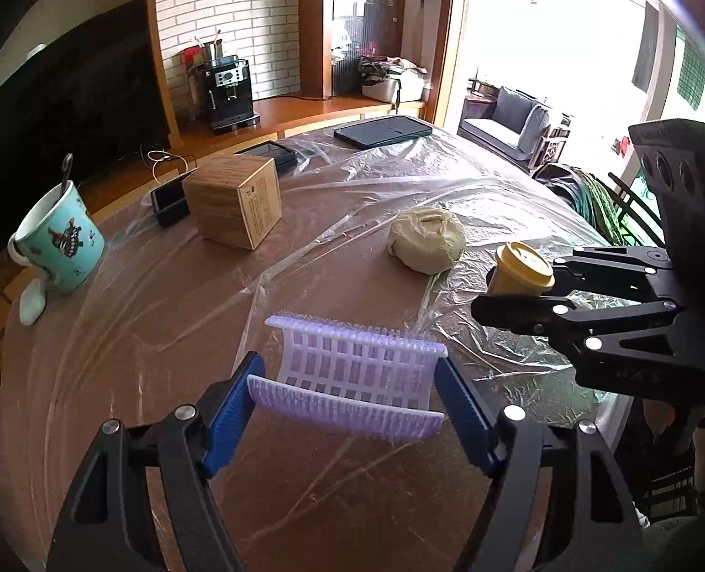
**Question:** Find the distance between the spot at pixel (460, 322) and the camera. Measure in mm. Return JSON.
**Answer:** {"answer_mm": 172}

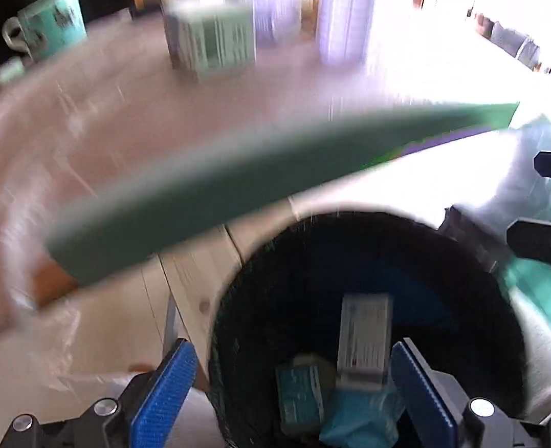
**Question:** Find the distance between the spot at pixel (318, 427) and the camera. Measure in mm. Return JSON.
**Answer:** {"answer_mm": 253}

